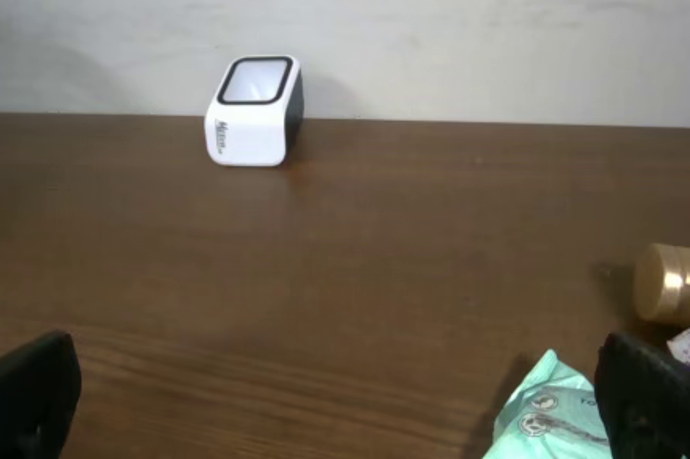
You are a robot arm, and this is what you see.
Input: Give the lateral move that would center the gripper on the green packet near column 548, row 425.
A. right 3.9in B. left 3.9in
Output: A
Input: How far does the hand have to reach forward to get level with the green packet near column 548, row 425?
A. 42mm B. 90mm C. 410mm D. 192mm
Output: B
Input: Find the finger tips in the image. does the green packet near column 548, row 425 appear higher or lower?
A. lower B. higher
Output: A
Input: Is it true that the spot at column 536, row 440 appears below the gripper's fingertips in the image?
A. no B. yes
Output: B
